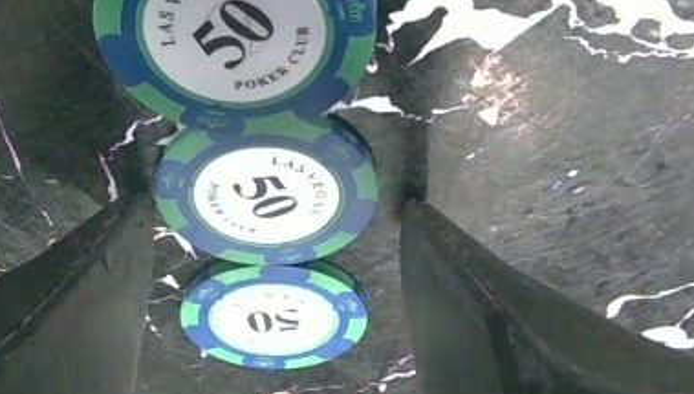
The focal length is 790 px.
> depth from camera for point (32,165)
About 13.7 cm.
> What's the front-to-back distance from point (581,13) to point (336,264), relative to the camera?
Estimated 4.5 cm.
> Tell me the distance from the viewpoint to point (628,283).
It's 17.0 cm away.
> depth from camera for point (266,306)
Somewhere near 16.8 cm.
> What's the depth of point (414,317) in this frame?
Close to 12.7 cm.
